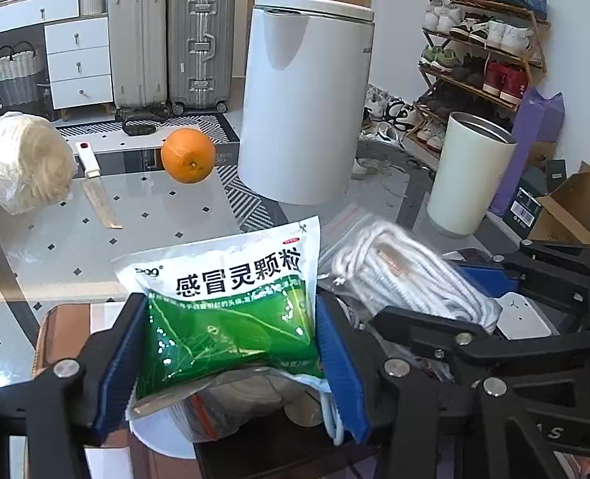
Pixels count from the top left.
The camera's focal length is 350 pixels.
1. Find the depth of the spot at pixel (382,324). Report lengths in inches. Number only.
6.4
2. The spot at pixel (366,159) closer than 9 inches to the lens? (Y/N)
N.
3. is the spot at pixel (147,68) more distant from the lens than the green medicine sachet located at (229,320)
(Y/N)
Y.
4. Less than 20 inches between the lens and the spot at pixel (2,64)? (Y/N)
N.
5. What is the distance between the camera and the spot at pixel (161,16), in inches? Number only.
54.3
6. How far into the scene is the spot at pixel (353,418), counting from the camera, in inches? Number only.
3.1
7. Work out how far the spot at pixel (109,195) is from the camera's viewpoint. Report lengths in inches. Number only.
13.9
8. I want to know how far the spot at pixel (366,159) is from the spot at pixel (109,195). Report lengths in inches. Number only.
14.7
